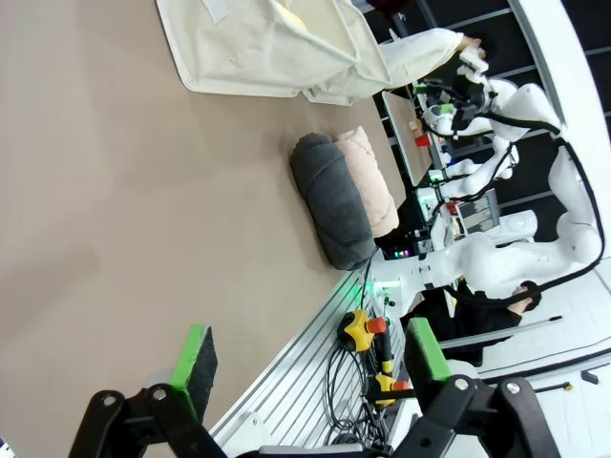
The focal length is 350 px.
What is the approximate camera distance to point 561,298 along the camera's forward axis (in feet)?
10.800

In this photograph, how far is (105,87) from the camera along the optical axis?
0.837ft

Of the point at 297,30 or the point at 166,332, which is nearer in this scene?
the point at 166,332

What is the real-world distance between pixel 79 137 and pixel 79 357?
167mm

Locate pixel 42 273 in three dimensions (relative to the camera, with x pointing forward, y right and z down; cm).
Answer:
(18.4, -17.6, 2.6)

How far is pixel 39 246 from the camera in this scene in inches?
7.34

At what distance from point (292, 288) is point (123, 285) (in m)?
0.234

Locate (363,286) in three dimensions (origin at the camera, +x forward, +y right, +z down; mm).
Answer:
(983, 168, 151)

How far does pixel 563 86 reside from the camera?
2987mm

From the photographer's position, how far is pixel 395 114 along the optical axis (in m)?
1.965

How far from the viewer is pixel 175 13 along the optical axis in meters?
0.326

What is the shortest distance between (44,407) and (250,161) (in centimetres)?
35.0

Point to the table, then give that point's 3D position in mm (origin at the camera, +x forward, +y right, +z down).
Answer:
(125, 191), at (260, -149, -36)

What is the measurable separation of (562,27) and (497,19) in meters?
0.840

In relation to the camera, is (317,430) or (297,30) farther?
(317,430)

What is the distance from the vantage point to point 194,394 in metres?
0.103

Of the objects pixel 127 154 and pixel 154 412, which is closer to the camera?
pixel 154 412

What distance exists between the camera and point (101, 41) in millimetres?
254
